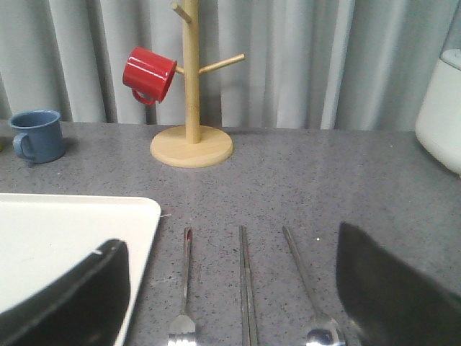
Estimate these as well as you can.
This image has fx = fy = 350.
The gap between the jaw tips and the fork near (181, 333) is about 231 millimeters.
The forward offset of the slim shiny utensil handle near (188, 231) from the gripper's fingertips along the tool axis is 291 millimeters.
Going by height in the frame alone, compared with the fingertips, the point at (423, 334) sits lower.
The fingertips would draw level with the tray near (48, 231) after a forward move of 284 millimeters.
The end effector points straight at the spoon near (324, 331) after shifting 85 millimeters to the right and 191 millimeters down.
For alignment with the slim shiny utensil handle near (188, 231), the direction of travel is left.
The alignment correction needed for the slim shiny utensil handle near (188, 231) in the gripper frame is 56 millimeters to the left and 164 millimeters down.
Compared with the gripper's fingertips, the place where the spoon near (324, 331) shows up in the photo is lower.
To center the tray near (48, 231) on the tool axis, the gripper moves 226 millimeters to the left and 160 millimeters down.
